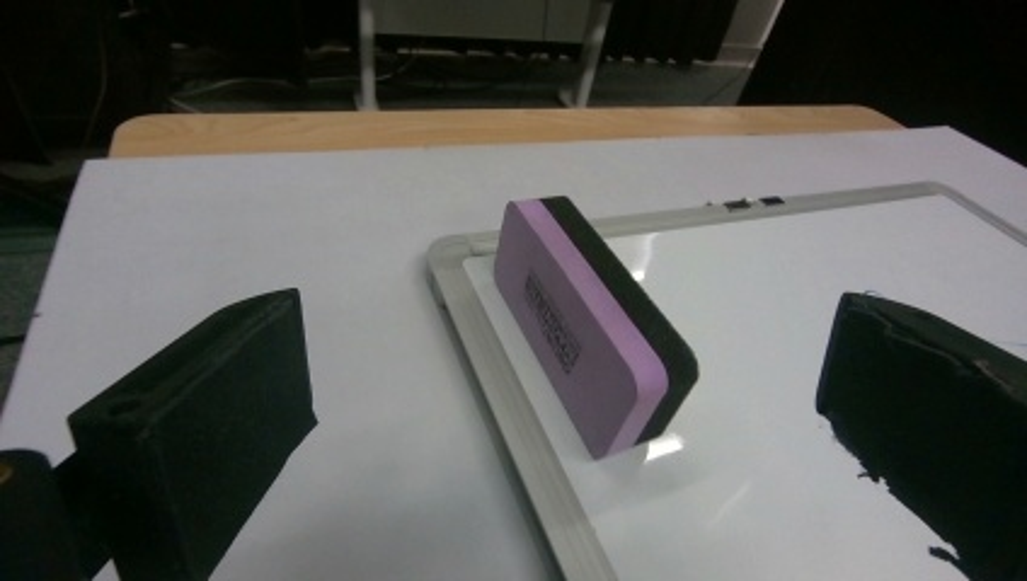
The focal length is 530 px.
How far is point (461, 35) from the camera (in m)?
1.649
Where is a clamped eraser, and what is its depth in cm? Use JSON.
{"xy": [614, 357], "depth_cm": 17.8}
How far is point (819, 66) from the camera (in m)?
1.129
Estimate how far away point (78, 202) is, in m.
0.272
